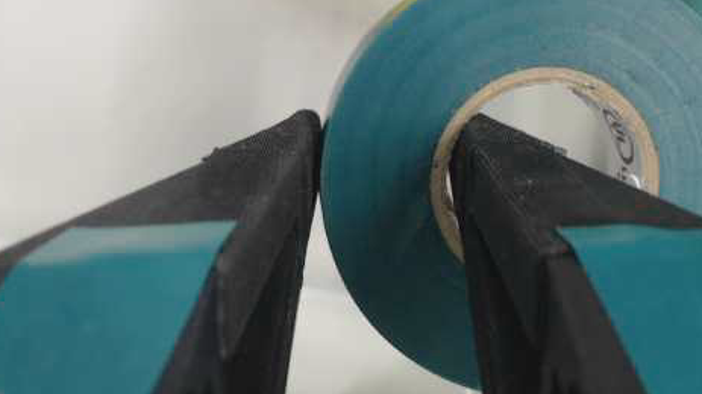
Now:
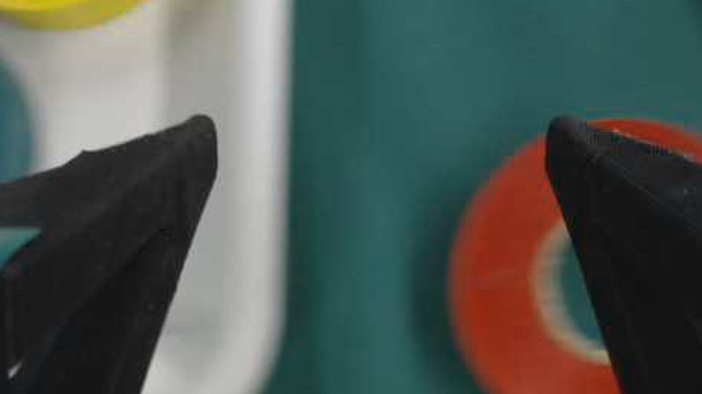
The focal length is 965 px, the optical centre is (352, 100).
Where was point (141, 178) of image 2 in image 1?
on the gripper
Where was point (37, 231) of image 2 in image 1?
on the gripper
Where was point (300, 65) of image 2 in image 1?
hidden
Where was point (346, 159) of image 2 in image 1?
hidden
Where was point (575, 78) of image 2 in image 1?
out of view
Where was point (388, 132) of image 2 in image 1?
out of view
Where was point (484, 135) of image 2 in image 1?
out of view
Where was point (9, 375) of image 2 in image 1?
on the gripper
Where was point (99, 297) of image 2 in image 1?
on the gripper
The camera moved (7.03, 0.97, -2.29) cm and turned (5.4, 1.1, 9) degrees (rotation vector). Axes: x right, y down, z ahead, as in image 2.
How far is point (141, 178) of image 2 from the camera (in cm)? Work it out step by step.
Same point in image 1: it moves with the camera, so can't triangulate
Depth ≈ 12.9 cm
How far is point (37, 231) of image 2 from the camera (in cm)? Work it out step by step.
Same point in image 1: it moves with the camera, so can't triangulate
Depth ≈ 10.6 cm
